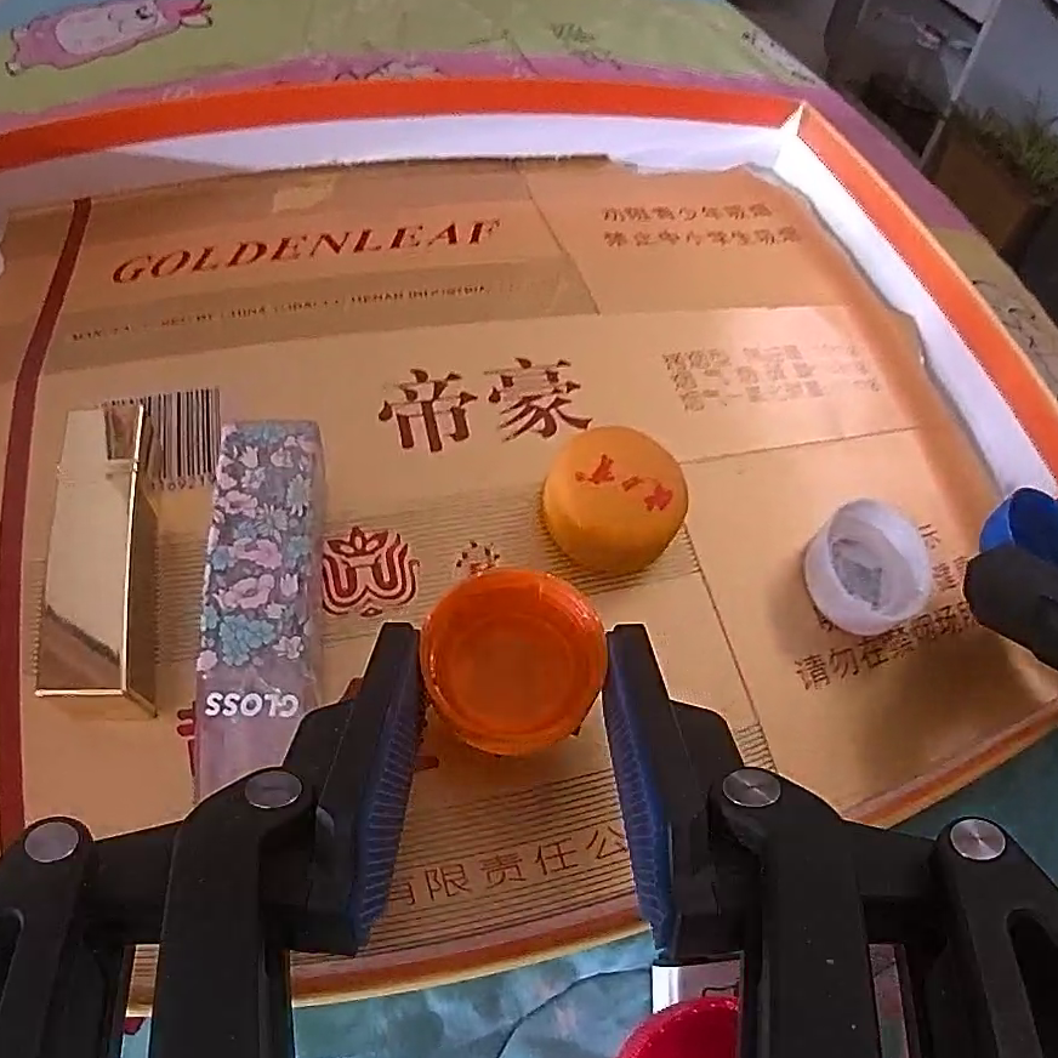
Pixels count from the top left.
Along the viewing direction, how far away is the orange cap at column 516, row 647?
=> 122 mm.
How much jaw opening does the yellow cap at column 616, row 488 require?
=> 29 mm.
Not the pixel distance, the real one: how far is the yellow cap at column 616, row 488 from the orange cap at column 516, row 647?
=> 43 mm.
